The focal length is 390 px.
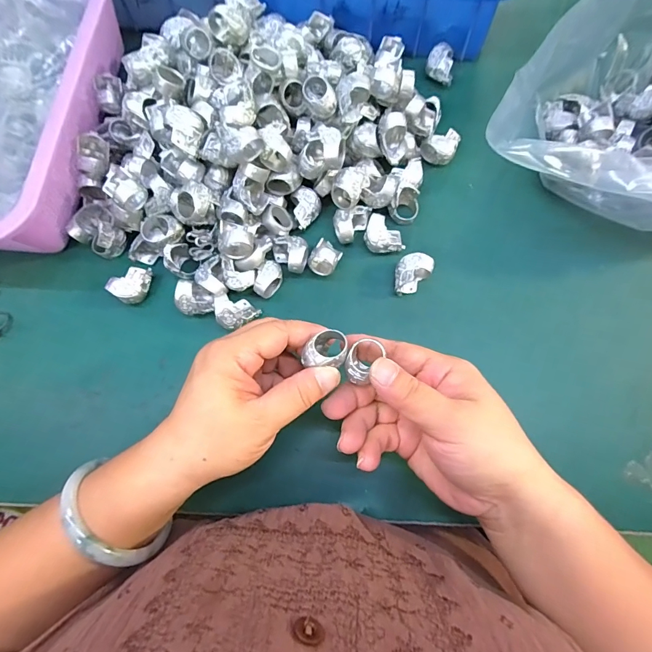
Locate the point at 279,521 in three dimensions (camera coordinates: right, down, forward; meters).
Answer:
(-0.027, 0.116, 0.228)

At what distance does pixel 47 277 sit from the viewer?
343 millimetres

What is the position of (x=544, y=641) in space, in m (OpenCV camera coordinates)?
(0.102, 0.147, 0.179)

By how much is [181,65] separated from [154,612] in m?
0.393

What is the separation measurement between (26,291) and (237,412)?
259 mm

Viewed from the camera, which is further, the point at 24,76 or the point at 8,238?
the point at 24,76

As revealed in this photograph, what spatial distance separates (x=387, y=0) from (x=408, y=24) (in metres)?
0.030

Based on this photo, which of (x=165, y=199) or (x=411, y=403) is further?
(x=165, y=199)

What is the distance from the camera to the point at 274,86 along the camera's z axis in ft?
1.021

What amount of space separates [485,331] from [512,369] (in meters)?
0.037

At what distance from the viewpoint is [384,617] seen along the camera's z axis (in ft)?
0.556

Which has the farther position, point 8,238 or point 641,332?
point 641,332

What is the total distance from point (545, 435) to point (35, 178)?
1.367 feet

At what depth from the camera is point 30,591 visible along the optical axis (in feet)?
0.675

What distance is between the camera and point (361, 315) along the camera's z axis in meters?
0.324

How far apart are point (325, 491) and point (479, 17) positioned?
0.434m

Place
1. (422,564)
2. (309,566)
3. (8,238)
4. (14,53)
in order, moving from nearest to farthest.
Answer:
(309,566) → (422,564) → (8,238) → (14,53)

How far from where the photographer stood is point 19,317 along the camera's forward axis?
32.9 cm

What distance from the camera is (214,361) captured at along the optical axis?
0.214m

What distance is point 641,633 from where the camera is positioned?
0.652 feet

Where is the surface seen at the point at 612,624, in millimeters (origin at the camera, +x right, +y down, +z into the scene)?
(150, 156, 202)

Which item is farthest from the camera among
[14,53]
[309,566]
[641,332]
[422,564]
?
[14,53]

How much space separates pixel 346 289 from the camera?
0.329 metres
